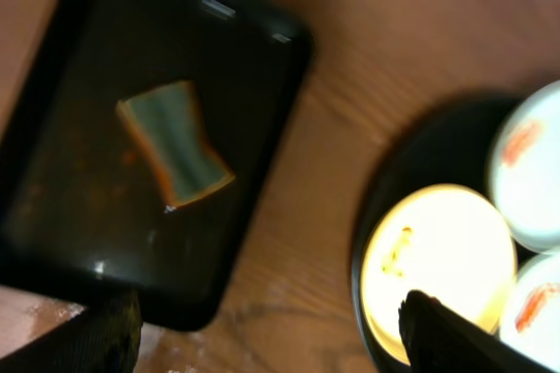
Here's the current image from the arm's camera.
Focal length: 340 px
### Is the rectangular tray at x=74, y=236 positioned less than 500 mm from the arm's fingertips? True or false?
True

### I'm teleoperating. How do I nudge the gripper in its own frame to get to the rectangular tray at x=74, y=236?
Left 159 mm, down 83 mm, forward 155 mm

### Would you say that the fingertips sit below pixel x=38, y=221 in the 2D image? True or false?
True

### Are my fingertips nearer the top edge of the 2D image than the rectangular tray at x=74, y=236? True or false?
False

